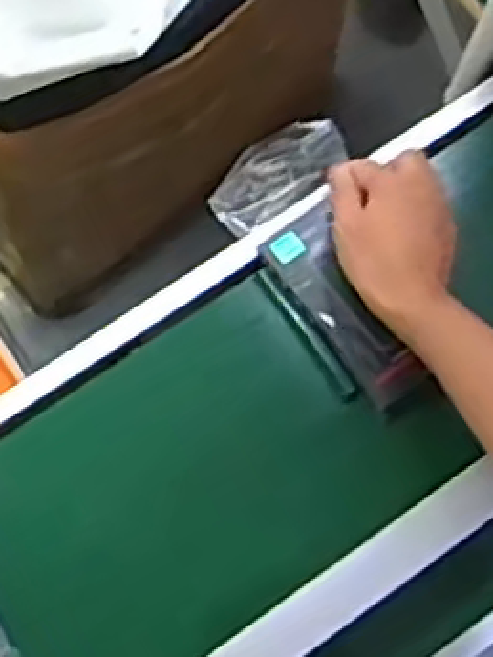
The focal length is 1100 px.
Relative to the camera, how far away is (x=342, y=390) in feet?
2.302

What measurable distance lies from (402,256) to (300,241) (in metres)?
0.094

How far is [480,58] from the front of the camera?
0.834 metres

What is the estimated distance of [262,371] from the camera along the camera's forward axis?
29.38 inches

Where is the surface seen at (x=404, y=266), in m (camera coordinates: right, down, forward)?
(0.091, -0.037, 0.643)

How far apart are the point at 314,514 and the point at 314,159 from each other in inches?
9.48

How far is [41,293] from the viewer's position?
1.464m

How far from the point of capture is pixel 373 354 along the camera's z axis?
697 millimetres

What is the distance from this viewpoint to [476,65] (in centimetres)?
84.4

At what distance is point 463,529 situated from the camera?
0.666 metres

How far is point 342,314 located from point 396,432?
0.268 feet

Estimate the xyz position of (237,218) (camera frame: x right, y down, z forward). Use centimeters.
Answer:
(-0.6, -7.4, 73.3)

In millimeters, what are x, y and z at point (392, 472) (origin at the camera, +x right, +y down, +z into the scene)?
(93, 92, 713)

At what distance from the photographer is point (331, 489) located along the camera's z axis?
745 mm

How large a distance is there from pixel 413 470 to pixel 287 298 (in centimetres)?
13.5

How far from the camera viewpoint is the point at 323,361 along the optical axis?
0.706 metres

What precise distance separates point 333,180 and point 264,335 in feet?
0.369
